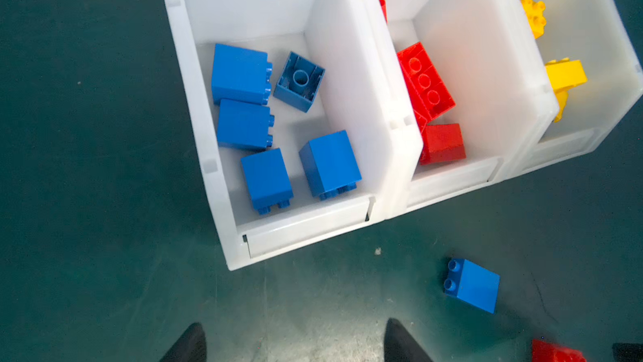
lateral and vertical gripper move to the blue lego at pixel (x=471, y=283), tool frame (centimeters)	15 right, 10 down
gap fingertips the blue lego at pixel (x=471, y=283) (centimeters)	21
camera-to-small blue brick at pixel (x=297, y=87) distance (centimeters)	22
